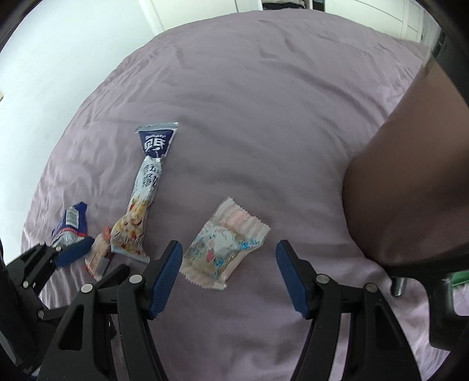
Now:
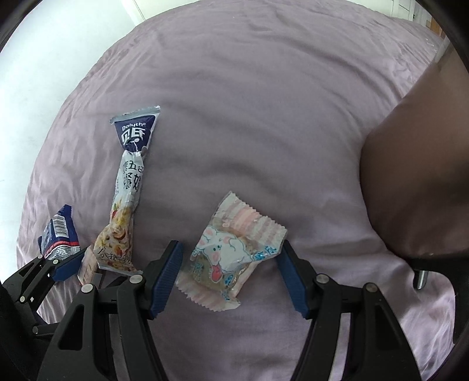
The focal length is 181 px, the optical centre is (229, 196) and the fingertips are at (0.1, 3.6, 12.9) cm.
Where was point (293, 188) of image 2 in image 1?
[281, 197]
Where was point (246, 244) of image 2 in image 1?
[236, 236]
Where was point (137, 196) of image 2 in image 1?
[153, 193]
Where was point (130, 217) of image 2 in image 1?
[146, 209]
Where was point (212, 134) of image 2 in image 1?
[220, 150]
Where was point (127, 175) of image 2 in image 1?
[148, 176]
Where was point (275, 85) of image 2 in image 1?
[274, 111]
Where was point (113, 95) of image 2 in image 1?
[134, 105]
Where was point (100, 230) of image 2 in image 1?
[116, 219]
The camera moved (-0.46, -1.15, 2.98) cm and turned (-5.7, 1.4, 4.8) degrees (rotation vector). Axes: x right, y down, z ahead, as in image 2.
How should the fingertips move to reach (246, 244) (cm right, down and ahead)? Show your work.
Match in image 1: (236, 236)
Lens distortion: small
With the camera's turn undone = (236, 236) rotated by (5.7, -1.4, -4.8) degrees = (234, 217)
Shift in y = 217 − 244 = -27 px
Pixels from centre = 217 − 196 = 21 px
Depth = (focal length × move down − pixels from centre × move ahead) ÷ shift = (181 × (-1.15) − 21 × 2.98) ÷ (-27) = (-208.15 − 62.58) ÷ (-27) = -270.73 ÷ (-27) = 10.0 cm
Right of the camera = (x − centre x) × depth ÷ focal length = (246 − 229) × 10.0 ÷ 181 = 0.9 cm
Down from the camera = (y − centre y) × depth ÷ focal length = (244 − 196) × 10.0 ÷ 181 = 2.7 cm
Offset = (right, down, depth) − fingertips = (0.9, 2.7, 10.0) − (0.1, 3.6, 12.9) = (0.8, -0.9, -2.9) cm
Between the fingers? maybe
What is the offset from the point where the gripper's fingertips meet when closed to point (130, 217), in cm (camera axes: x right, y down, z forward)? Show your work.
Match in image 1: (146, 209)
Lens distortion: noticeable, but triangulation still works here
With the camera's turn undone = (146, 209) rotated by (5.7, -1.4, -4.8) degrees = (142, 198)
Shift in y = 198 − 217 = -19 px
Pixels from centre = 198 − 196 = 2 px
Depth = (focal length × move down − pixels from centre × move ahead) ÷ shift = (181 × (-1.15) − 2 × 2.98) ÷ (-19) = (-208.15 − 5.96) ÷ (-19) = -214.11 ÷ (-19) = 11.3 cm
Right of the camera ≈ -6.9 cm
Down from the camera ≈ 1.5 cm
Offset = (right, down, depth) − fingertips = (-6.9, 1.5, 11.3) − (0.1, 3.6, 12.9) = (-7.0, -2.1, -1.6) cm
Between the fingers? no
